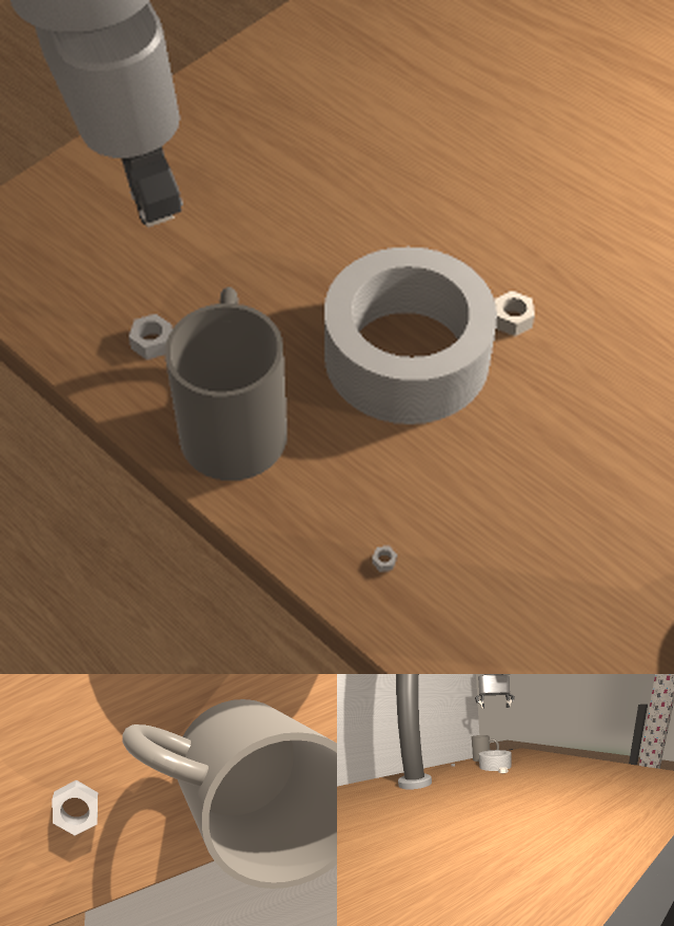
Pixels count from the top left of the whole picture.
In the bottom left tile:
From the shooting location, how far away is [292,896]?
2.784 feet

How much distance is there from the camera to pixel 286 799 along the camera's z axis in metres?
0.31

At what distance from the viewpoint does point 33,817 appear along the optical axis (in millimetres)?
312

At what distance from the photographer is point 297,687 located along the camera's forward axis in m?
0.31
